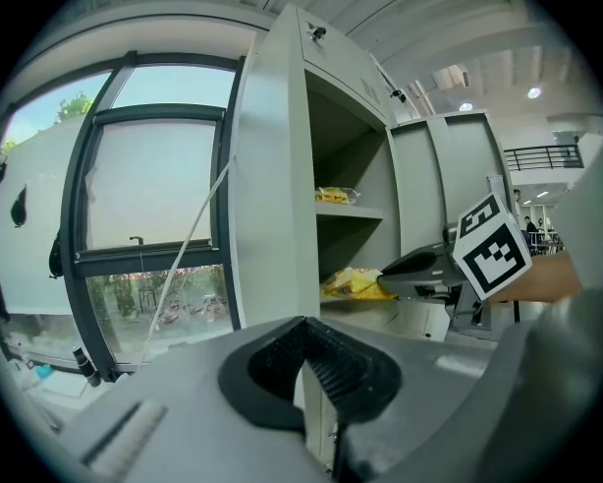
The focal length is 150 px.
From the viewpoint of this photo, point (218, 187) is 69.4 cm away.
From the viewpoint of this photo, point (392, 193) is 31.4 cm away.
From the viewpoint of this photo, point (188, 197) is 65.4 cm away.
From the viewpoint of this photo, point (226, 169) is 47.5 cm away.
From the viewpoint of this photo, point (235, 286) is 70.3 cm away.
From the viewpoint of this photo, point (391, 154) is 28.9 cm away.
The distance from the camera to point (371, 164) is 35.2 cm.
